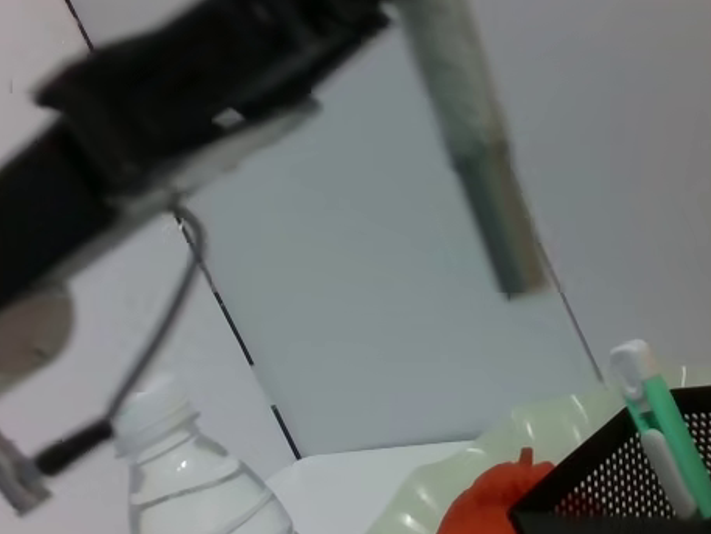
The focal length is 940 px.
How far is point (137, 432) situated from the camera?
0.34m

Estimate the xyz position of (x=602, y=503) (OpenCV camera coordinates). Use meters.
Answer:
(0.075, 0.072, 0.283)

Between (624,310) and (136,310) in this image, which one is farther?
(136,310)

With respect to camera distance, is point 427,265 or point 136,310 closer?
point 427,265

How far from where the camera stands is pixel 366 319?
0.76 m

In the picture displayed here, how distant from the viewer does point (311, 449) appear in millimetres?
899

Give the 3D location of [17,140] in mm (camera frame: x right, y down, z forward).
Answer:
(-289, -108, 840)

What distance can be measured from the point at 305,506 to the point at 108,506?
18.5 centimetres

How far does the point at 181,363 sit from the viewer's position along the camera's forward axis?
881mm

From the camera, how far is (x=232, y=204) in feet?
2.71

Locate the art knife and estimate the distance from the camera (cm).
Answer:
[682,442], 28.1 cm

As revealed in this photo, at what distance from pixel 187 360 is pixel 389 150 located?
333mm

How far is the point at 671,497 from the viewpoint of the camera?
28.6 cm

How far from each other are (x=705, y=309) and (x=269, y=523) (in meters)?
0.30

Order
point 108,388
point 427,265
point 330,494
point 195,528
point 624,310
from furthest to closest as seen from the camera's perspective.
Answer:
1. point 108,388
2. point 330,494
3. point 427,265
4. point 624,310
5. point 195,528

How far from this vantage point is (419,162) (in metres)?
0.64

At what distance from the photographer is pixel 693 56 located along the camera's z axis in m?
0.47

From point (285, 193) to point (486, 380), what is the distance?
0.22 m
